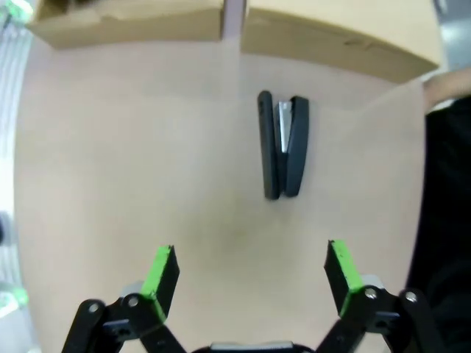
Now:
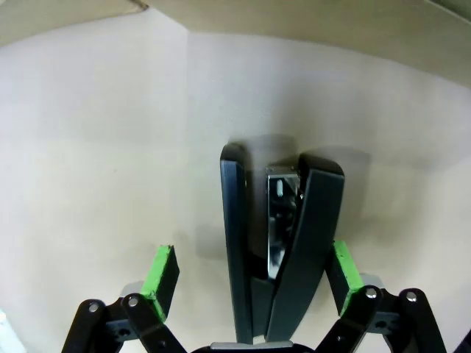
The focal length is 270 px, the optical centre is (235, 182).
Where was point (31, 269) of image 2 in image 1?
[97, 201]
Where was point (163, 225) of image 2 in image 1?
[222, 141]
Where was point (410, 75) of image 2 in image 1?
[329, 72]
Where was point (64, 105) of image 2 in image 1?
[168, 80]
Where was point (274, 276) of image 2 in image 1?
[284, 152]
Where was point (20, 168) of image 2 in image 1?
[119, 117]
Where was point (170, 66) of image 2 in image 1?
[231, 67]
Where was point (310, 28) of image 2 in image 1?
[289, 53]
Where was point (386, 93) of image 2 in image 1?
[320, 80]
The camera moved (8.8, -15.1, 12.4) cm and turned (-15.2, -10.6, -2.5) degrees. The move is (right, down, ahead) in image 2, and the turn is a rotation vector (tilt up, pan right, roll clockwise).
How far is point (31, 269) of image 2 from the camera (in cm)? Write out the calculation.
In image 1: (97, 201)
Lens distortion: too large to triangulate
Depth by eye ≈ 19.9 cm
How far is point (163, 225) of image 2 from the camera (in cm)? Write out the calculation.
In image 1: (222, 141)
Lens distortion: small
Corrected for the turn = (222, 141) rotated by (15.2, 10.6, 2.5) degrees = (277, 62)
Parallax in y = 62 - 225 = -163 px
Pixels from centre = 62 - 182 = -120 px
Depth = (focal length · move down - pixels from centre · move ahead) / parallax = (270 · (-15.1) - (-120) · 12.4) / (-163) = (-4077 - (-1488)) / (-163) = -2589 / (-163) = 15.9 cm
